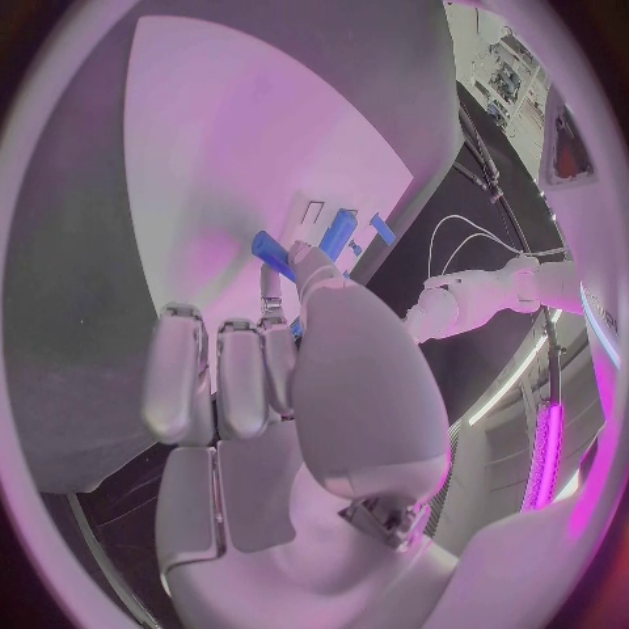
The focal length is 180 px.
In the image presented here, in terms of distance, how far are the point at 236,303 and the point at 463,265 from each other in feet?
2.53

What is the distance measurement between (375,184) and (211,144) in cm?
19.2

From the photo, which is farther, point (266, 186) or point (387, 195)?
point (387, 195)

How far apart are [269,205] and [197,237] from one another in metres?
0.05

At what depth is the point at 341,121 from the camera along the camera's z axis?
9.5 cm

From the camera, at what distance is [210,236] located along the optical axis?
96 millimetres

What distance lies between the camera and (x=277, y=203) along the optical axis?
116mm

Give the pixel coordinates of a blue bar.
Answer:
(271, 250)

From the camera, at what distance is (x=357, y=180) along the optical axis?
15.8cm

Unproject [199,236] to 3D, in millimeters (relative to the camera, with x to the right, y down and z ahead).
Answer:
(-65, -37, 90)

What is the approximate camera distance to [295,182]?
0.371 ft

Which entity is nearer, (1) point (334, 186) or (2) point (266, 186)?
(2) point (266, 186)

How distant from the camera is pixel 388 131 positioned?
0.425ft

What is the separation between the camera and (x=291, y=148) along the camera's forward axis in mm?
91

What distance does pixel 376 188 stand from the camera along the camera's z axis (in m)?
0.20

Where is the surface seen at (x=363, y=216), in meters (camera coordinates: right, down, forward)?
(0.079, -0.111, 0.229)

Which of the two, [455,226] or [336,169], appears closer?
[336,169]

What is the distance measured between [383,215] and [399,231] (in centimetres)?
28.0
